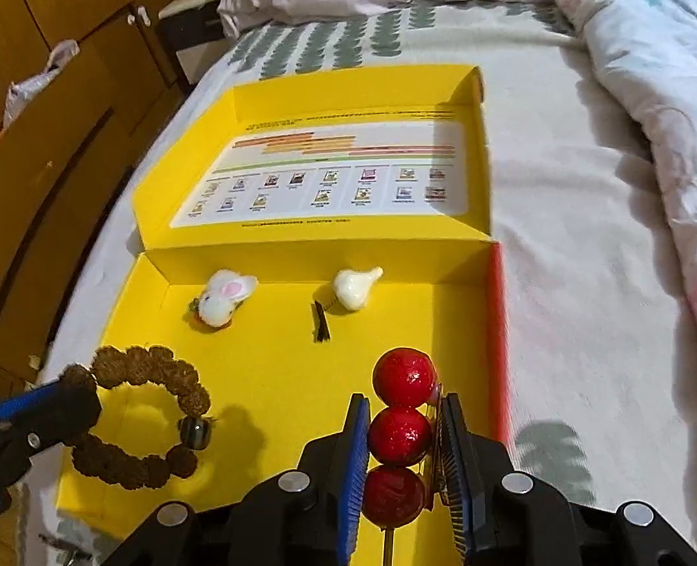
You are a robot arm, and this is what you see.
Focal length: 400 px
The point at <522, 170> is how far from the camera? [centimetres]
36.4 cm
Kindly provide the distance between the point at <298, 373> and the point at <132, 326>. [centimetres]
17.8 cm
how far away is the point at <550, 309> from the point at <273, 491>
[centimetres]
28.6 cm
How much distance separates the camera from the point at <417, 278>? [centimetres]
33.1 cm
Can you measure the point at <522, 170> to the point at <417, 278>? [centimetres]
16.1 cm
